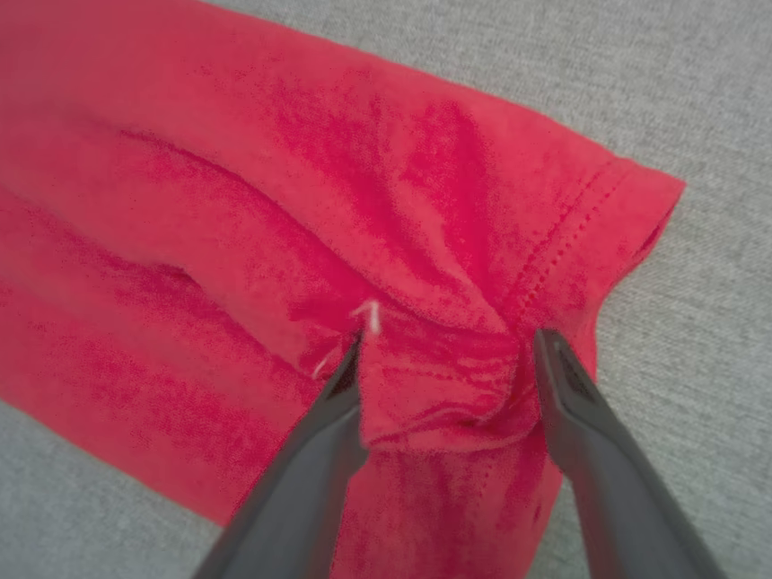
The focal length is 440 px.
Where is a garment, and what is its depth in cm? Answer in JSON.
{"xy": [187, 193], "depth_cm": 13.0}
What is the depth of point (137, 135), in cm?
13.5
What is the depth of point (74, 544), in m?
0.130
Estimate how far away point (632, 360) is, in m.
0.110
